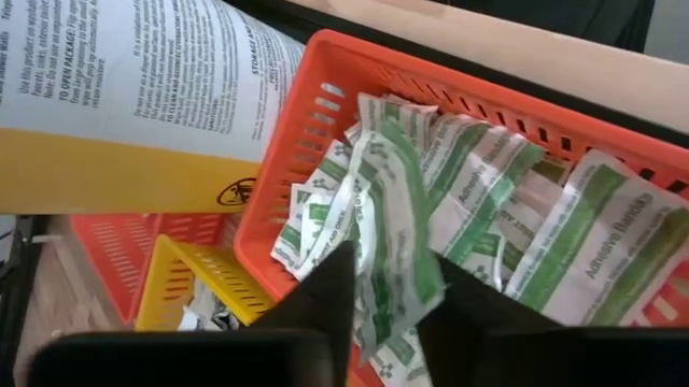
Question: What's the camera's distance to the surface at (30, 313), in inches?
Answer: About 23 inches.

Question: What's the camera's distance to the surface at (451, 353), in inches?
Answer: About 3 inches.

Question: What's the camera's distance to the surface at (250, 89), in inches?
Answer: About 6 inches.

Question: What's the camera's distance to the surface at (123, 307), in inches?
Answer: About 10 inches.

